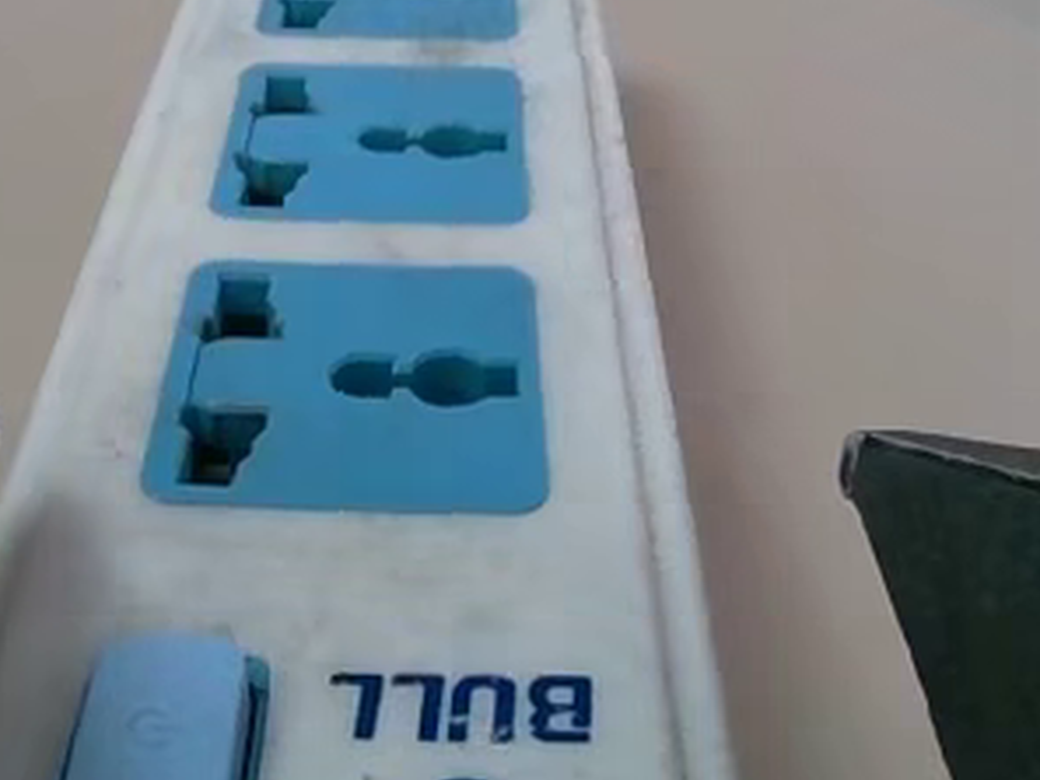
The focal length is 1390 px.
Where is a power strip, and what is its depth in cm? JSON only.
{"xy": [344, 746], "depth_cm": 9.0}
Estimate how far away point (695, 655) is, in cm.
9.7
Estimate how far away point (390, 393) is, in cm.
12.5
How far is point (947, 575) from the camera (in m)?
0.09
